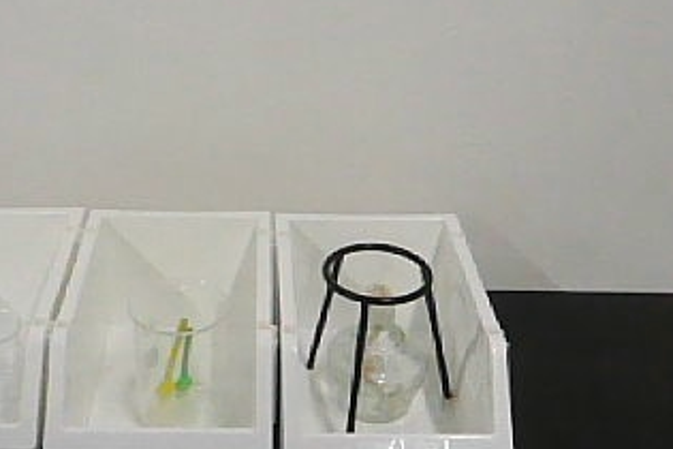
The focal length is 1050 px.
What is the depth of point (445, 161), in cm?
93.5
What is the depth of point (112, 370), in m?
0.872
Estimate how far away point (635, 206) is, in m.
0.958
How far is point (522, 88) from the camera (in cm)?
90.3
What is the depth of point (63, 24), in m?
0.887
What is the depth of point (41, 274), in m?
0.907
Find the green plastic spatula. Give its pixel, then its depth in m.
(184, 381), 0.824 m
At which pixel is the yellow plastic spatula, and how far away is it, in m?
(169, 383), 0.822 m
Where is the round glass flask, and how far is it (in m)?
(394, 336), 0.814 m
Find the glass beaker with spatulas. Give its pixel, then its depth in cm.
(176, 364), 81.6 cm
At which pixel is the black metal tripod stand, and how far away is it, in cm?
(394, 246), 88.3 cm
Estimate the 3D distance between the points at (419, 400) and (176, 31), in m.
0.366
